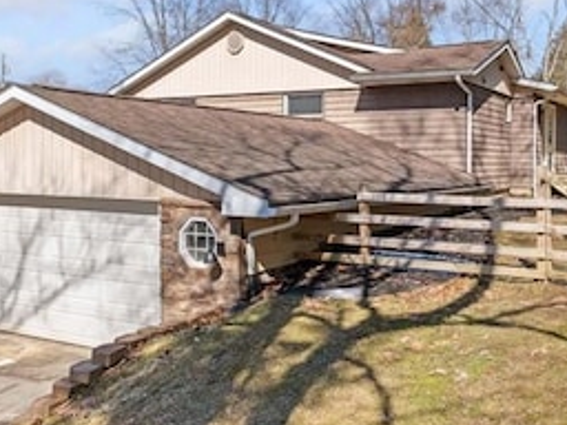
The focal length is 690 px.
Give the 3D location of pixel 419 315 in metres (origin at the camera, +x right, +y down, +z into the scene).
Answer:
(1.53, 1.14, 7.71)

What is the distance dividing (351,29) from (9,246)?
31.7 metres

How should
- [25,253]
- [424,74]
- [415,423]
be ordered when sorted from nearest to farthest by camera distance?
[415,423], [25,253], [424,74]

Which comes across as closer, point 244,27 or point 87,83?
point 244,27

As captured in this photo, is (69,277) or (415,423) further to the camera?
(69,277)

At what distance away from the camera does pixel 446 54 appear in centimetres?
1572

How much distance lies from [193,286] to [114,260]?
5.62ft

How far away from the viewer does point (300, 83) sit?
1606 cm

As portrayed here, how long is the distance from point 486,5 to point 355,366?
32099mm

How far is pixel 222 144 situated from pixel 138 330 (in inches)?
115

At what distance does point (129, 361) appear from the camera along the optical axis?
8194 mm

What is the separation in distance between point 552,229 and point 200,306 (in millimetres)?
4551

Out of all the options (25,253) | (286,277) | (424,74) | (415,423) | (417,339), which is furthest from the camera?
(424,74)

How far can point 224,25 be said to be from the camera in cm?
1666

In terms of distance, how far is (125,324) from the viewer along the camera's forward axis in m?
10.5

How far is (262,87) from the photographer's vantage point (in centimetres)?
1644

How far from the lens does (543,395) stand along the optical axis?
5.21 m

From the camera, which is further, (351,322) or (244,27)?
(244,27)

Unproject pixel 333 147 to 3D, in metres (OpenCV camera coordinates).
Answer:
(0.97, -1.24, 13.07)

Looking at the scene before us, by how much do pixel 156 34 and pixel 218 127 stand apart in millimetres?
29936

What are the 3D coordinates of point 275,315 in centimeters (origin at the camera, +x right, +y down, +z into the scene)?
(-4, 118, 840)

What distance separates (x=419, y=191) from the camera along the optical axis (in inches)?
478

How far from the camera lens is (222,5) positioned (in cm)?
4123
